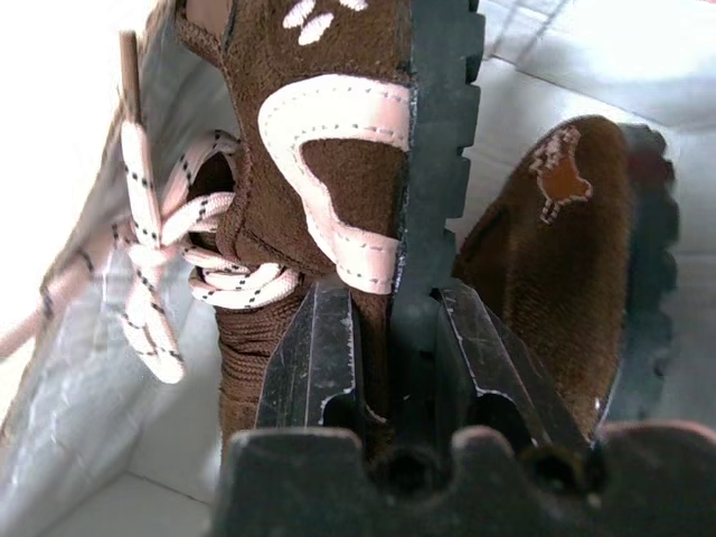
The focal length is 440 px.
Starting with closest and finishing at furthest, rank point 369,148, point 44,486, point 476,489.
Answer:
point 476,489, point 369,148, point 44,486

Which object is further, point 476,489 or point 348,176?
point 348,176

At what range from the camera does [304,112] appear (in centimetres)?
7.7

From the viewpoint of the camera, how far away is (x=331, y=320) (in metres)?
0.08

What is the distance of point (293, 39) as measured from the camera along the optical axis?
0.07 meters

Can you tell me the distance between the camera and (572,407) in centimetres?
10.5

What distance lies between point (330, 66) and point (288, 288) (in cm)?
6.0

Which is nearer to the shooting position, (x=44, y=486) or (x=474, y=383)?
(x=474, y=383)

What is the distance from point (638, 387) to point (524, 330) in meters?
0.03

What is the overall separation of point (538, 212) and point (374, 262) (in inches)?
2.28

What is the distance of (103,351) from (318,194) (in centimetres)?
10.2

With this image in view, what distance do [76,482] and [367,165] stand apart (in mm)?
167

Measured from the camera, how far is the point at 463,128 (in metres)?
0.08

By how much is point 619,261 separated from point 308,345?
0.08 meters

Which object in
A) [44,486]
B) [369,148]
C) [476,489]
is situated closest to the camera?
[476,489]

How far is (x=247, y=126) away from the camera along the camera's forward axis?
83 mm

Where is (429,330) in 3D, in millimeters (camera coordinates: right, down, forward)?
(15, 12, 88)

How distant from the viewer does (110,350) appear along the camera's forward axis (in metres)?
0.14

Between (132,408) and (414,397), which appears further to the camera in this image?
(132,408)

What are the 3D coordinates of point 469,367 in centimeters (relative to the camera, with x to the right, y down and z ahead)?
(1.8, 1.5, 6.8)

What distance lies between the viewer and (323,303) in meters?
0.08

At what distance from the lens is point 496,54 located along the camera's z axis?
0.496 feet

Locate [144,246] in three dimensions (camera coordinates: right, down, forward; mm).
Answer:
(-55, -6, 117)
